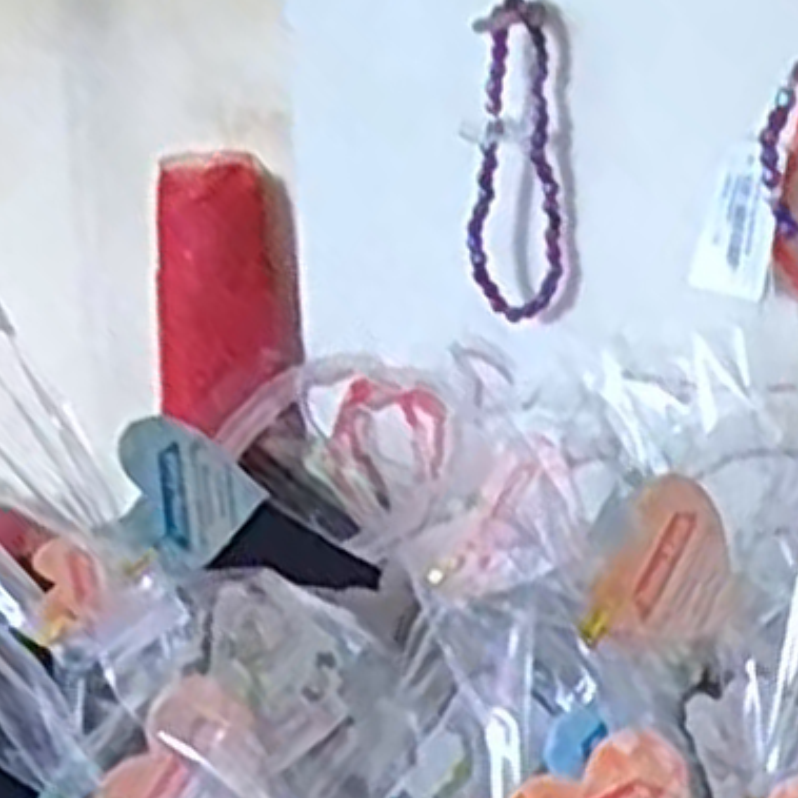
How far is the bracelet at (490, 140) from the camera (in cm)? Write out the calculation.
Edges: (508, 0), (520, 322)
True size ≈ 12.8 cm
Size in pixels = √((520 - 508)² + (322 - 0)²) = 322 px
Focal length ≈ 1600 px
Distance from the camera = focal length × true size / size in pixels = 1600 × 12.8 / 322 = 63.6 cm
